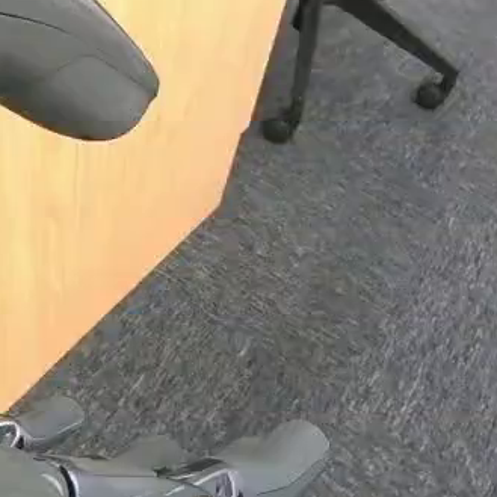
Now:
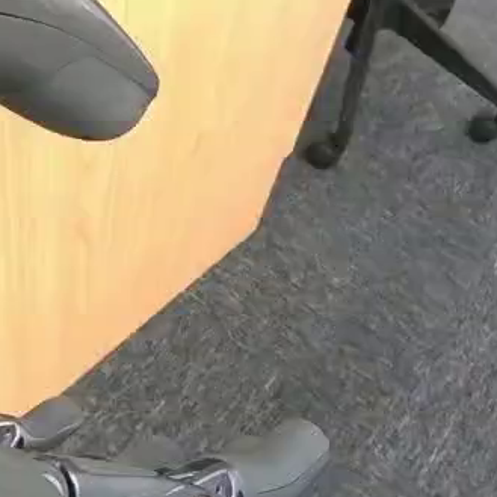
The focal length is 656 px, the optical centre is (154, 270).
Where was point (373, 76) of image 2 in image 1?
[321, 51]
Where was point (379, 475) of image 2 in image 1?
[355, 429]
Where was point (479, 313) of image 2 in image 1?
[438, 270]
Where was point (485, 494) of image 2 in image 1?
[455, 439]
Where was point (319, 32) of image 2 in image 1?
[265, 12]
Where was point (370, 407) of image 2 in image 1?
[342, 366]
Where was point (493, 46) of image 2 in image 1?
[433, 17]
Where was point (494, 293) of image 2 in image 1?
[450, 251]
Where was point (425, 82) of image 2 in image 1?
[371, 54]
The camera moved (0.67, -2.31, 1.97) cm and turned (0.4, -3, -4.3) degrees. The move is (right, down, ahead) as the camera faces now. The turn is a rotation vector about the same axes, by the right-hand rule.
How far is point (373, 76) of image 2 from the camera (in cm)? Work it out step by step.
Same point in image 1: (321, 51)
Lens distortion: small
With the camera's turn undone = (321, 51) rotated by (-0.4, 3, 4.3) degrees = (374, 67)
Parallax in y = 67 - 76 = -9 px, too small to triangulate
Depth ≈ 134.8 cm
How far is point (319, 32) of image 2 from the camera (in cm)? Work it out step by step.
Same point in image 1: (265, 12)
Lens distortion: small
With the camera's turn undone = (265, 12) rotated by (-0.4, 3, 4.3) degrees = (319, 25)
Parallax in y = 25 - 32 = -7 px, too small to triangulate
Depth ≈ 72.8 cm
